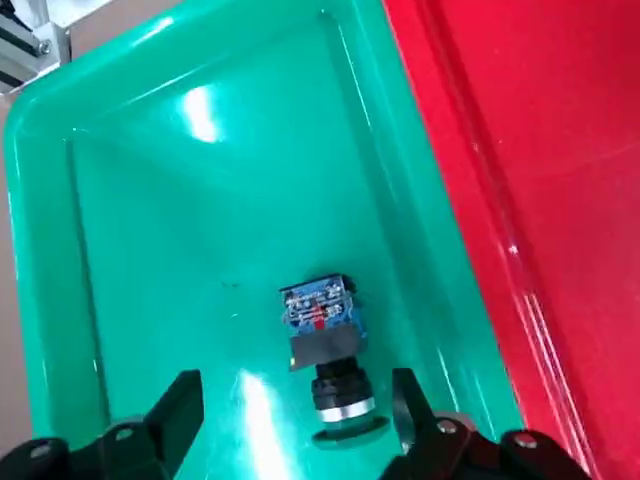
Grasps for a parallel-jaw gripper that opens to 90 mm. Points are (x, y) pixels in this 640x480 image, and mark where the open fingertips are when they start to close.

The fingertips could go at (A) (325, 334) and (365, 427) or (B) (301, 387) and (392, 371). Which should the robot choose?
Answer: B

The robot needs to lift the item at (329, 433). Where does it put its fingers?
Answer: [[283, 365], [392, 346]]

